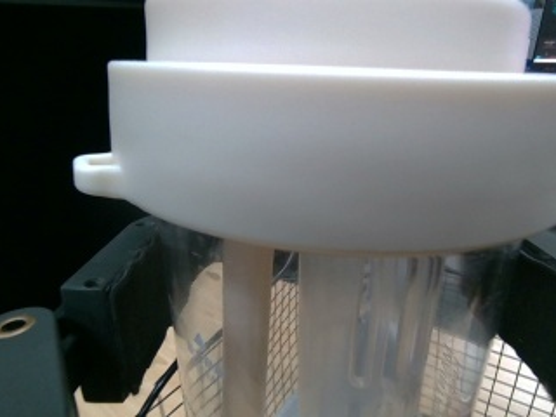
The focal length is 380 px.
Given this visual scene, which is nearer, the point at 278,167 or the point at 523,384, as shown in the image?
the point at 278,167

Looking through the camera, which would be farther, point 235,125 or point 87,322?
point 87,322

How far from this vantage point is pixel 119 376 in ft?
0.237

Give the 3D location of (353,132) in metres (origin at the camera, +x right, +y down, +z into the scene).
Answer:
(0.009, -0.009, 0.046)

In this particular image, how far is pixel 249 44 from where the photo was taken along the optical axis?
2.09 inches

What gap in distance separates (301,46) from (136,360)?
0.065 metres

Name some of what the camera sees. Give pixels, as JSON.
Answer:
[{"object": "clear cup", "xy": [330, 334]}]

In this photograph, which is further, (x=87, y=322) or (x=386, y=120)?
(x=87, y=322)

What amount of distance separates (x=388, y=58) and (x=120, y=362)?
69 mm

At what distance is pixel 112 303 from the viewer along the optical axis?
0.067 meters

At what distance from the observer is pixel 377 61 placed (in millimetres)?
52

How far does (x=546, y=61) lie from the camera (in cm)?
146.7

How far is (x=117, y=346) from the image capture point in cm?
7.0

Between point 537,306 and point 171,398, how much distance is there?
36.2 cm

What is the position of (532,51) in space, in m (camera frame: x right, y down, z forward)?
(1.043, -0.644, 1.489)

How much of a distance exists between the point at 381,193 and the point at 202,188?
0.024m

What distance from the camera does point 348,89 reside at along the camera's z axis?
0.145 feet

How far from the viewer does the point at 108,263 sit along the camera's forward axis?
7.4cm
